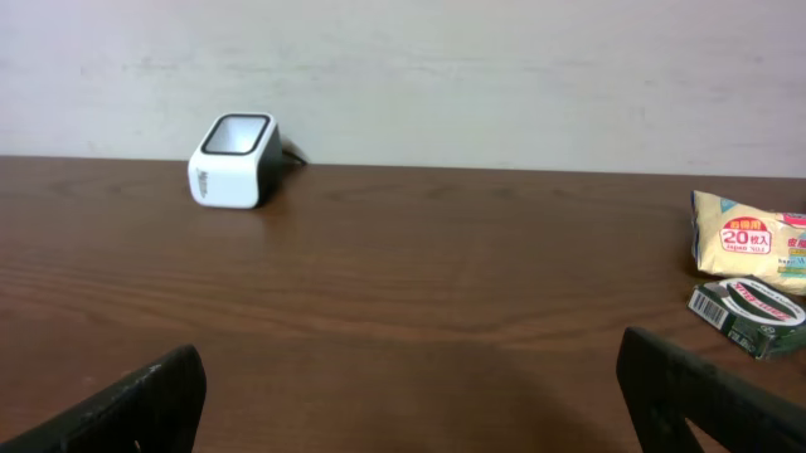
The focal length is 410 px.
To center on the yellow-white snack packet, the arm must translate right.
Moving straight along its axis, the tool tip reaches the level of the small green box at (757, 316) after 7.2 inches.
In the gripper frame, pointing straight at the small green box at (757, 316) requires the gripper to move down.
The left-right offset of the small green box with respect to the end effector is 10.8 inches to the right.
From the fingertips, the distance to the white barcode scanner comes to 17.7 inches.
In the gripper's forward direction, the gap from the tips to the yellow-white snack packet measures 10.3 inches.
